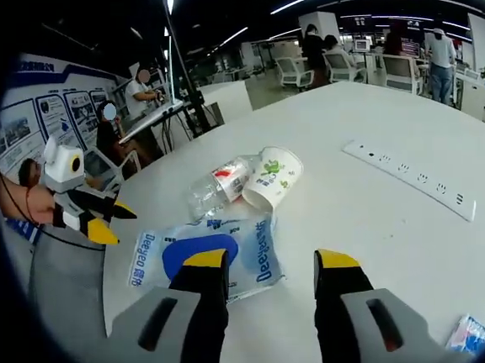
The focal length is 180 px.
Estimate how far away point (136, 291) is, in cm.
14.0
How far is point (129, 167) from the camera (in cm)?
130.2
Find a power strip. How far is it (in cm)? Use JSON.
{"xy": [391, 169], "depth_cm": 25.3}
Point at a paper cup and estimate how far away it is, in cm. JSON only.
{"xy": [279, 168], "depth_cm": 24.5}
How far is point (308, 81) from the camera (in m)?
2.732
